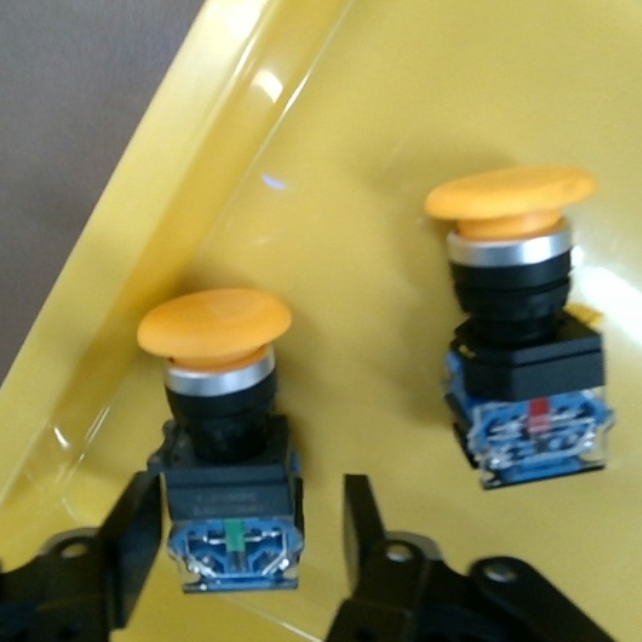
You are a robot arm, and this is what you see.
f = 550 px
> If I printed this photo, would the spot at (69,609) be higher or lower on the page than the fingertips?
The spot at (69,609) is lower in the photo.
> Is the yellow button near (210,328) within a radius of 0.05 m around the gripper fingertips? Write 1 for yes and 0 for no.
0
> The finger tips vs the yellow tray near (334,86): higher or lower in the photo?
In the photo, the finger tips appear lower than the yellow tray near (334,86).
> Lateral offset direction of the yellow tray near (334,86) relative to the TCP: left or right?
Pretty sure it's right.
